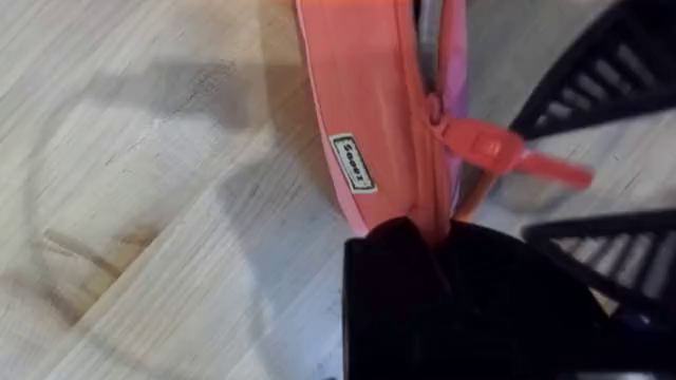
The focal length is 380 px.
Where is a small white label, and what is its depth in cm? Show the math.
Position in the image: (362, 185)
Edges: (339, 134), (365, 192)
Apparent size = sqrt((365 - 339)^2 + (192 - 134)^2) = 64 px
Actual size: about 3.2 cm
Distance = focal length * actual size / apparent size = 380 * 3.2 / 64 = 19.0 cm
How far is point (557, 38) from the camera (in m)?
0.280
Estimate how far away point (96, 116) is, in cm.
21.2
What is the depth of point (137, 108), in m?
0.217
